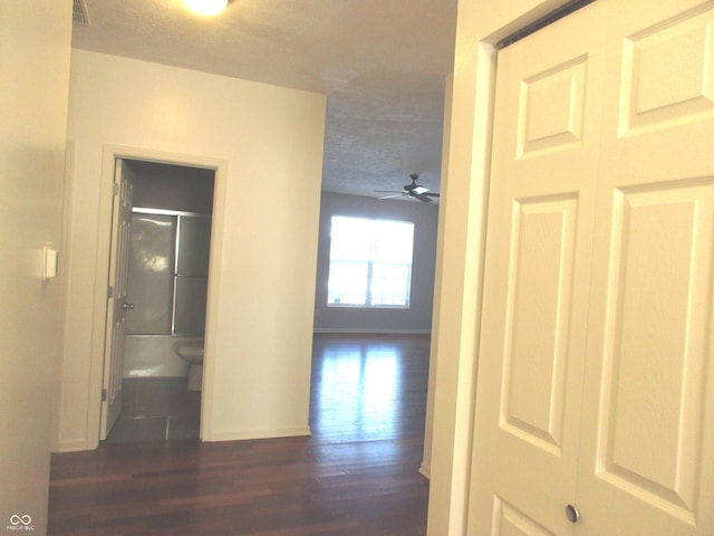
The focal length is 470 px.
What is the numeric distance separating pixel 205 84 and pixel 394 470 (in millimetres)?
3059

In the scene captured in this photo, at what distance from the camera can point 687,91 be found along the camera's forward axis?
2.92ft

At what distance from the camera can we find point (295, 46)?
2859 mm

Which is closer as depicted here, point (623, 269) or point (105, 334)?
point (623, 269)

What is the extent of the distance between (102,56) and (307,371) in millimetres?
2693

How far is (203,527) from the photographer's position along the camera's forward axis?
2.42 m

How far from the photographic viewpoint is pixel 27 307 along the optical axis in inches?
54.3

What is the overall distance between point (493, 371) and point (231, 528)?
1.82m

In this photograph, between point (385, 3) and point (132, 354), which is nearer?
point (385, 3)

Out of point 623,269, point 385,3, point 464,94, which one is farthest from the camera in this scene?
point 385,3

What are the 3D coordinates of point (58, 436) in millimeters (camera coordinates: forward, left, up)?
(3158, 2005, -1128)

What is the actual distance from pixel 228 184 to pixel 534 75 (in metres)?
2.68

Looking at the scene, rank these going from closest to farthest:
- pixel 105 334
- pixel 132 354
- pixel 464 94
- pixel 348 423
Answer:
1. pixel 464 94
2. pixel 105 334
3. pixel 348 423
4. pixel 132 354

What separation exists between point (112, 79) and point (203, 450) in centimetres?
265

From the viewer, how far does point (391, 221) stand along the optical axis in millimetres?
9406

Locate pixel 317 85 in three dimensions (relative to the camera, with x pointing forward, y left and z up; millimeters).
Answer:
(3518, 296, 1365)

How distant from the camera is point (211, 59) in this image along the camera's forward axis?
317 centimetres

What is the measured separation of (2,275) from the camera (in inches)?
44.9

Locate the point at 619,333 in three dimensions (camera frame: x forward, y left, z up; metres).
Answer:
(1.00, -0.56, -0.14)

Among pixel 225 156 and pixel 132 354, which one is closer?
pixel 225 156

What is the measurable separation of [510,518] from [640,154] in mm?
975

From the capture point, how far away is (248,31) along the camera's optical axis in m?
2.71

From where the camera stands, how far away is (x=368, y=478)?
10.2 ft
